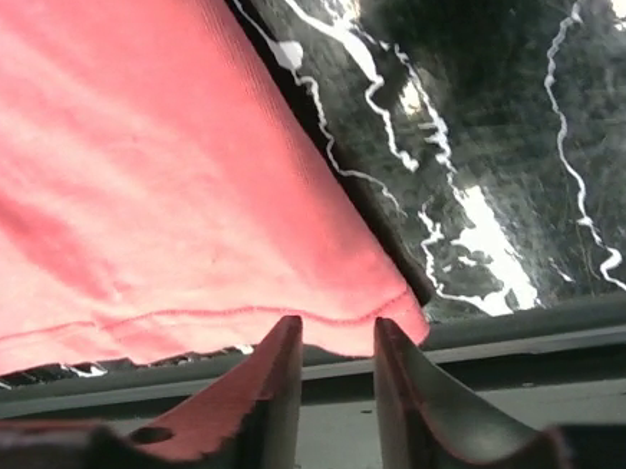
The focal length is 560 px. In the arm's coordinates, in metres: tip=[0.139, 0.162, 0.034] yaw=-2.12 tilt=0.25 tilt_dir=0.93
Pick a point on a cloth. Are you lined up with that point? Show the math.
Cloth: pixel (105, 188)
Where the gripper would land: (356, 265)
Gap right in the image ≈ -0.077 m
Gap up in the image ≈ 0.014 m
Image right, in the arm's axes = (cos(yaw), sin(yaw)) = (cos(-2.12), sin(-2.12)) = (-0.522, -0.853)
Image up, in the arm's axes = (-sin(yaw), cos(yaw)) = (0.853, -0.522)
Move = gap right × image right + gap up × image up = -0.077 × (-0.522, -0.853) + 0.014 × (0.853, -0.522) = (0.052, 0.058) m
Goal = tip + move = (0.139, 0.162) + (0.052, 0.058) = (0.191, 0.220) m
Distance to move = √(0.052² + 0.058²) = 0.078 m
Lined up (within 0.02 m)? 0.078 ≥ 0.02, so no
